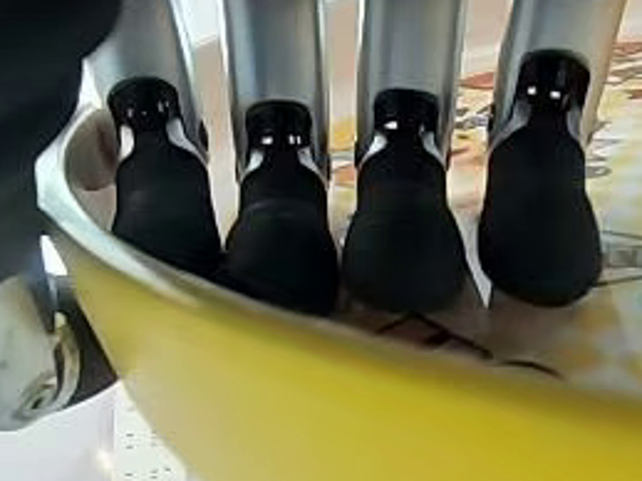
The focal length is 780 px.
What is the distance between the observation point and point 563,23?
4.49 inches

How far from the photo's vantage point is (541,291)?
4.26 inches

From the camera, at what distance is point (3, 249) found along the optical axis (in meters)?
0.080

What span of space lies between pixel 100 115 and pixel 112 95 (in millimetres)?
13

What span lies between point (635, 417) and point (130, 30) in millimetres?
95

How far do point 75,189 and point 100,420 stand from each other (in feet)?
2.293

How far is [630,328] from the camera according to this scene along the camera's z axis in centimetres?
10.6

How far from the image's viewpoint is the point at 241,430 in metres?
0.076

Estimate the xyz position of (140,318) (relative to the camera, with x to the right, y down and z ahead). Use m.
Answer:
(-0.019, 0.008, 0.083)

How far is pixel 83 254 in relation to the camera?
0.088 meters

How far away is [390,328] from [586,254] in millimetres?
32

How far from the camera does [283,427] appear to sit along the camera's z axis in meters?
0.070

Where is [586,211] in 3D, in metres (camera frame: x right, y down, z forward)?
(0.039, -0.004, 0.113)

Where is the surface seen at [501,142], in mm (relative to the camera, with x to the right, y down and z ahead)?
(28, -15, 118)

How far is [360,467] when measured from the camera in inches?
2.59

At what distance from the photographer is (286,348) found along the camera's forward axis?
65mm
